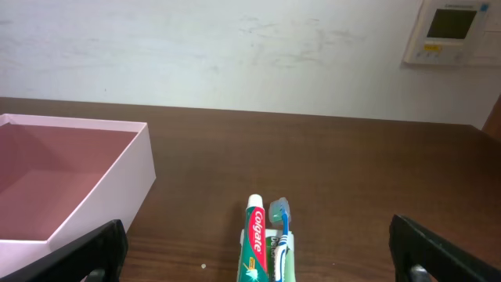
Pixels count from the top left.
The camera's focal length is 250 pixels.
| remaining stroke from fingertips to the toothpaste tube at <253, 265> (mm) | 81 |
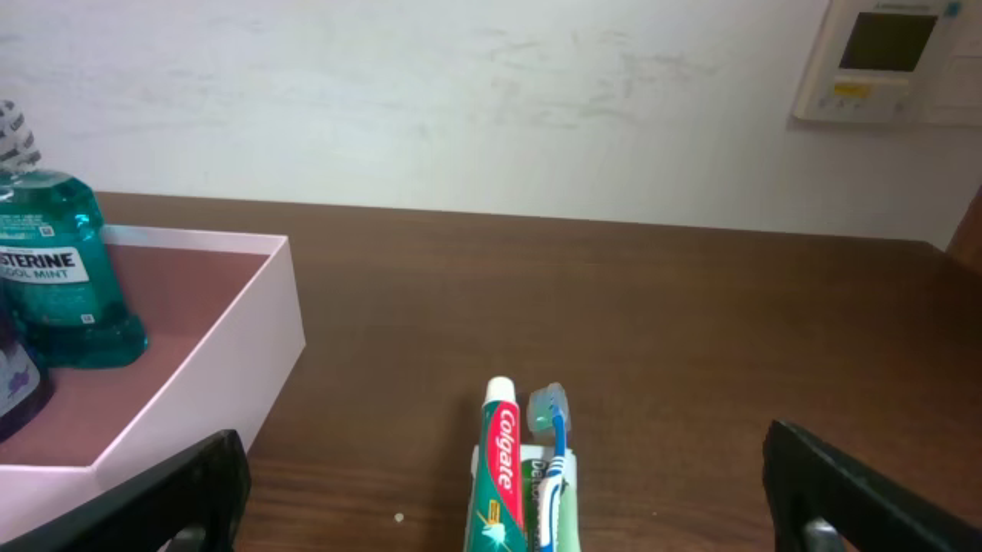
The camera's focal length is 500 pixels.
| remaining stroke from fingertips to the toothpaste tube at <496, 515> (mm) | 82 |
